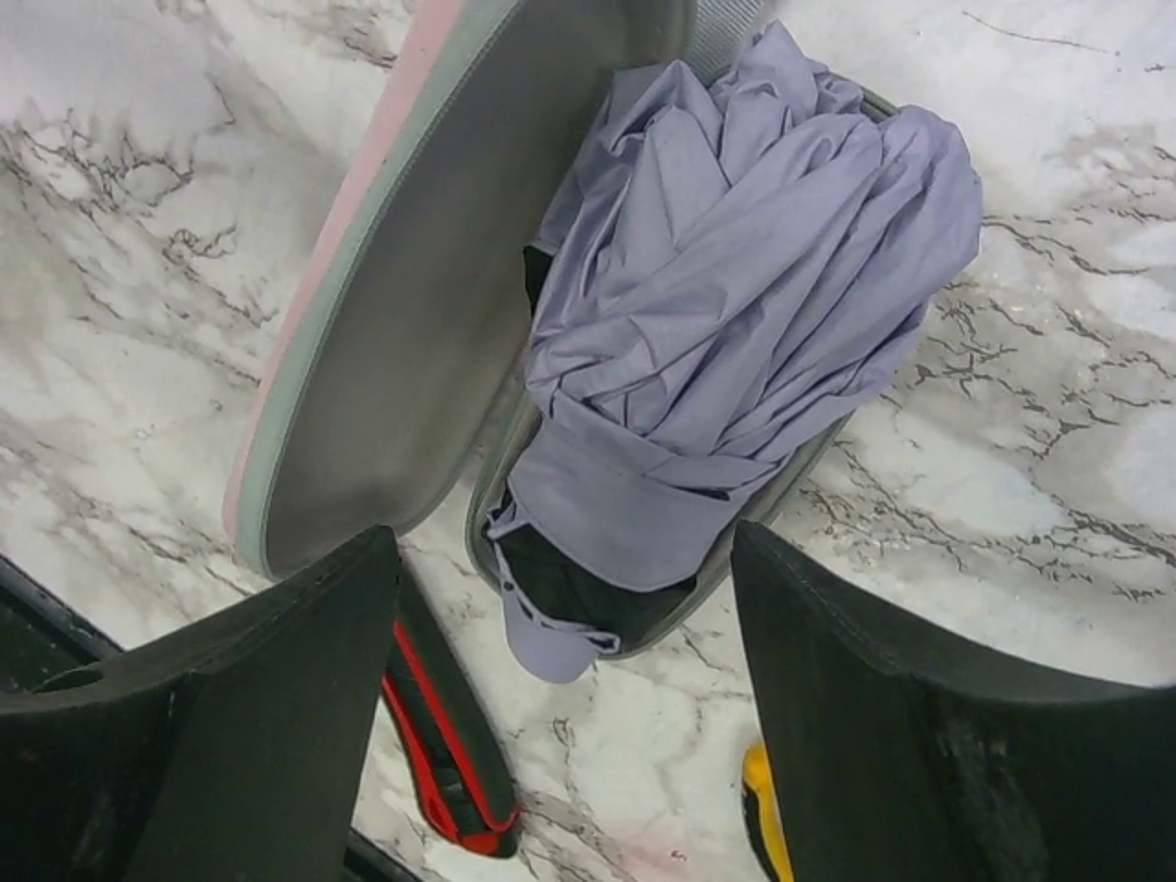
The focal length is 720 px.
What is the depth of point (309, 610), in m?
0.10
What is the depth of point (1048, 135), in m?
0.18
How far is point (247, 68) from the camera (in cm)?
23.7
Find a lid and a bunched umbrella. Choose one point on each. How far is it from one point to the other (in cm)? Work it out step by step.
Lid: at (405, 276), depth ≈ 15.8 cm
Bunched umbrella: at (735, 313), depth ≈ 14.6 cm
Offset across the image ≈ 7.1 cm
Depth offset = 15.8 - 14.6 = 1.2 cm
Total distance = sqrt(offset across the image^2 + depth offset^2) = sqrt(7.1^2 + 1.2^2) = 7.2 cm
